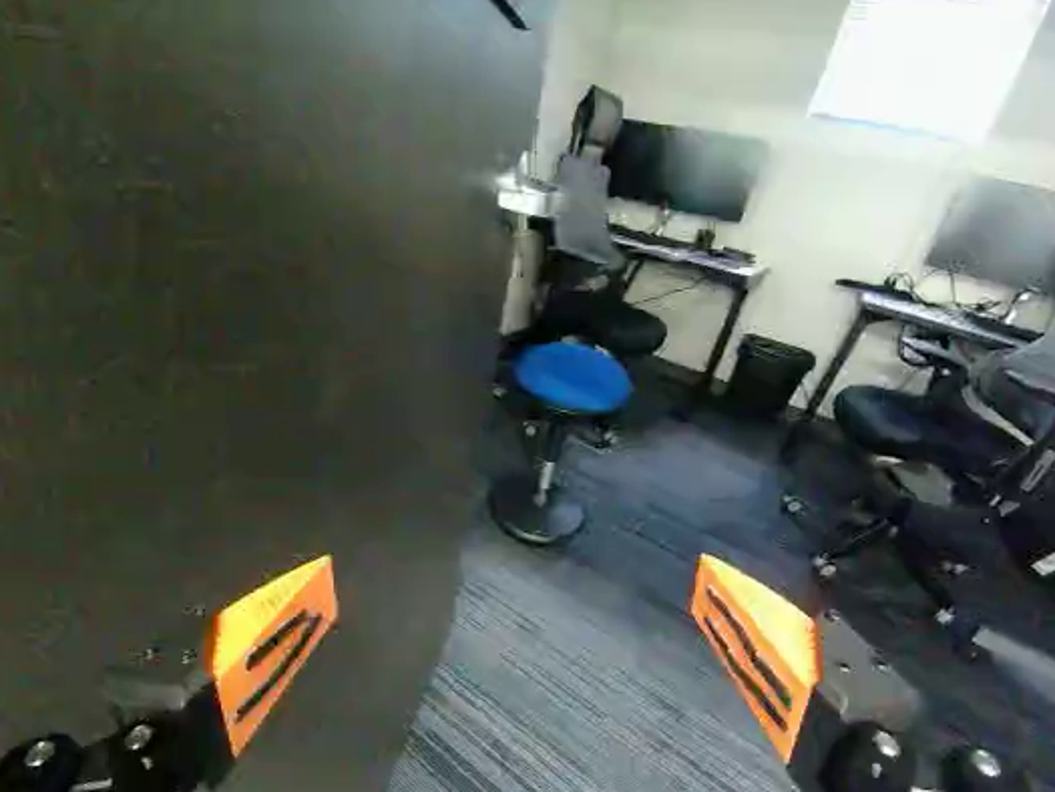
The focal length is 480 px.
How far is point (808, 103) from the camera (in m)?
2.142
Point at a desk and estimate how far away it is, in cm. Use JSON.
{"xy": [698, 260], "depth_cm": 222.3}
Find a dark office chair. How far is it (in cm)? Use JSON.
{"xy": [929, 425], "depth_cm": 144.0}
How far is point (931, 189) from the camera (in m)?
2.027
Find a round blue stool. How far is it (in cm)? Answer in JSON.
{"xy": [571, 380], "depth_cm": 124.8}
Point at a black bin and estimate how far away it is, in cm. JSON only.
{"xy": [768, 372], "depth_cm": 249.4}
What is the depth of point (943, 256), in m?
2.028
